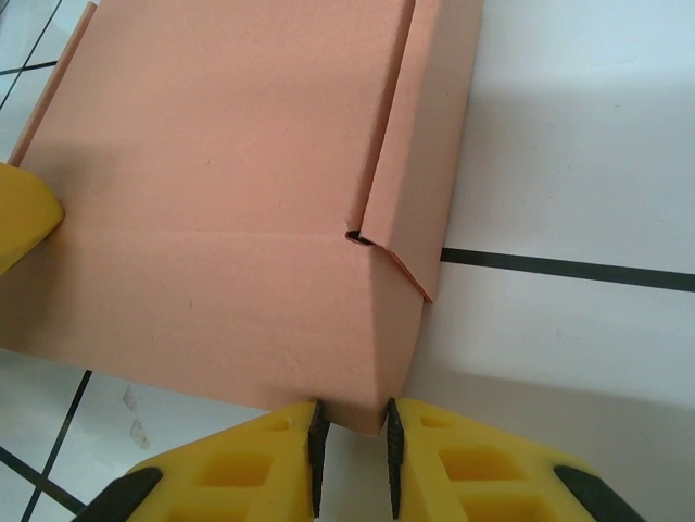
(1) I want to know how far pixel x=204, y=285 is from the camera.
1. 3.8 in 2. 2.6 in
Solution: 1
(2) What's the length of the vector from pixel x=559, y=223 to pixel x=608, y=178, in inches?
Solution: 0.6 in
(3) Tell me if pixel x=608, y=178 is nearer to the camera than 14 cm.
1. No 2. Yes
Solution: 2
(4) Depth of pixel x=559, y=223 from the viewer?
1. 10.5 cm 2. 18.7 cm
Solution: 1
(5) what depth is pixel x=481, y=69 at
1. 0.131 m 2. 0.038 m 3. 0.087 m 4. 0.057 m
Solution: 1
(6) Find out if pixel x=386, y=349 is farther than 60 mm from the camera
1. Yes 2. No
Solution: 1
